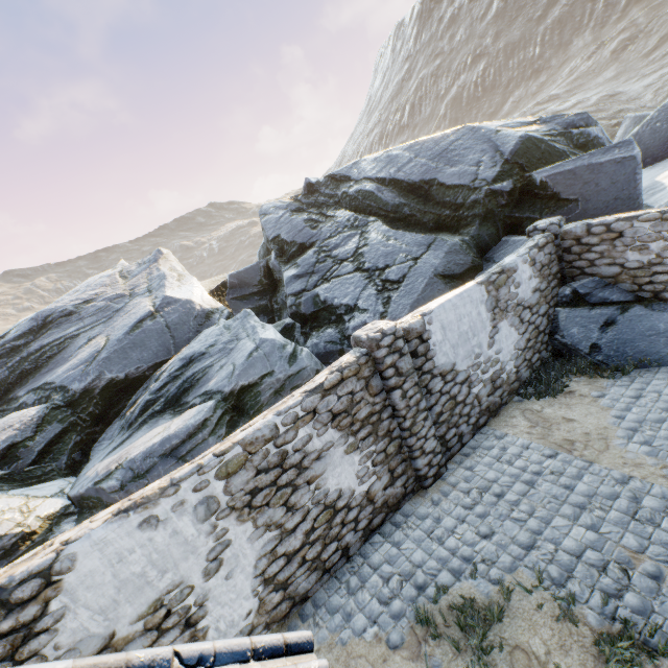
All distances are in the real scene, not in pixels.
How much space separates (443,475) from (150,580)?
498cm

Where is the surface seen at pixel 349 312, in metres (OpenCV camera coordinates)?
(0.46, -0.66, 10.26)

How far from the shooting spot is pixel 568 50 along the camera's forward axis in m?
53.5

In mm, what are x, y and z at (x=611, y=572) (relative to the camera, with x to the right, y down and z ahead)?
(3458, 2976, 4168)

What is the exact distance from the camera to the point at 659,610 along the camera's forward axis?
3709 mm

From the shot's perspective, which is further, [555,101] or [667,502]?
[555,101]

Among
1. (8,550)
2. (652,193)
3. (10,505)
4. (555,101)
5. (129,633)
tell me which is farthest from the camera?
(555,101)

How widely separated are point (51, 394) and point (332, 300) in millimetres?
9637

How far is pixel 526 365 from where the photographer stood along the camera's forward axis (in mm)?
7984

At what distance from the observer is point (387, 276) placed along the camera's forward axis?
1009cm

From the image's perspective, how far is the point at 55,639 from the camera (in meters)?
3.60

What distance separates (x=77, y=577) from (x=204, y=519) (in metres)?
1.34

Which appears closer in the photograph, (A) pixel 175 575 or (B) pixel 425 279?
(A) pixel 175 575

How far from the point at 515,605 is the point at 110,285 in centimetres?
1875

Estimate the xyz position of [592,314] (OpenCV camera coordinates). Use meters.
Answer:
(6.10, -0.46, 7.89)

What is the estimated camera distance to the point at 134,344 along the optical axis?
1167 centimetres

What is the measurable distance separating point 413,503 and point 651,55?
56387mm

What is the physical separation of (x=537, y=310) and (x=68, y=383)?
1382cm

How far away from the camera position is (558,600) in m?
4.03

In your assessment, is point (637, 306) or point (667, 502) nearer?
point (667, 502)

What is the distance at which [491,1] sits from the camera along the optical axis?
223 feet

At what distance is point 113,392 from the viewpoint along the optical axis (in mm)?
11367

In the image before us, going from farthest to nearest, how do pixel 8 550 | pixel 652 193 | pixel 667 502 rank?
pixel 652 193, pixel 8 550, pixel 667 502
